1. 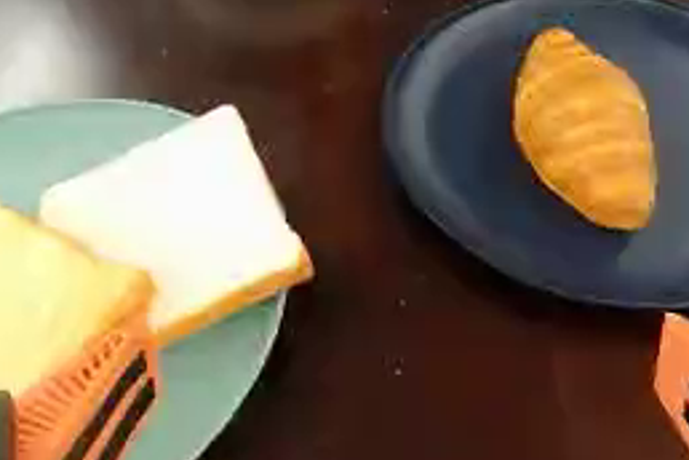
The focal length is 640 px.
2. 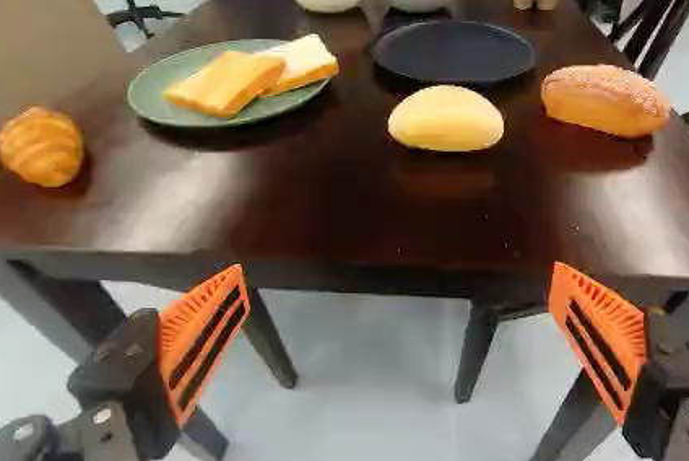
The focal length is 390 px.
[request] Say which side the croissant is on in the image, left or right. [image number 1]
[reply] right
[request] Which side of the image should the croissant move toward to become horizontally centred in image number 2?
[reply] right
